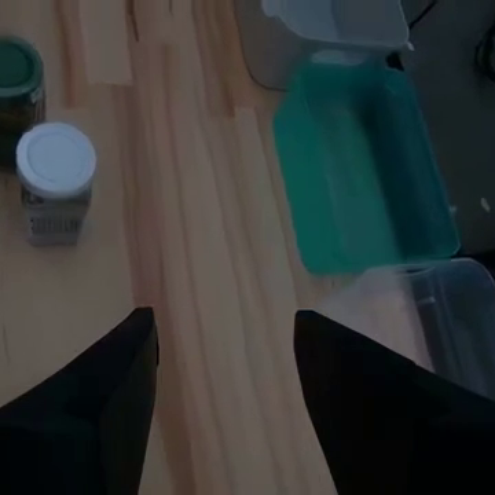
Sweeping right in the camera image, does the gripper travel away from or toward the white-topped jar at pixel (54, 150)?
away from
To close the horizontal gap between the white-topped jar at pixel (54, 150) and the gripper by moving only the gripper, should it be shifted left or right?
left
